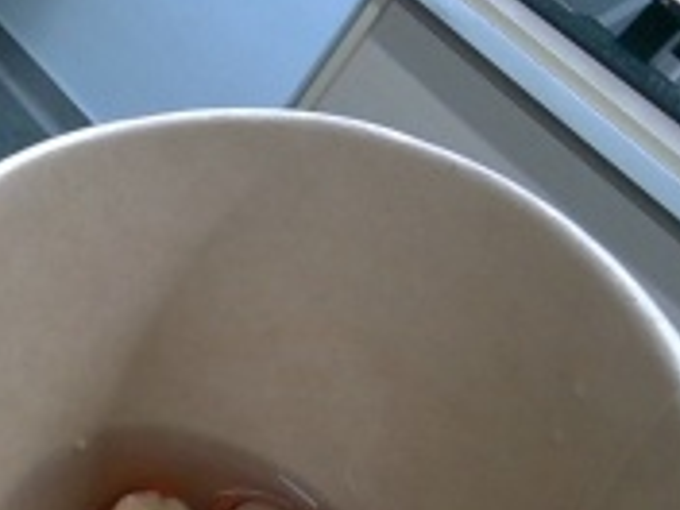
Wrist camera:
What's the distance from my viewpoint to the surface at (113, 48)? A rough figure will do. approximately 169 cm
Depth of the paper cup @ (280, 465) from the viewer? A rough figure will do. approximately 13 cm
Based on this photo, what's the distance between the paper cup @ (280, 465) and the surface at (113, 48)? A rough figure will do. approximately 168 cm
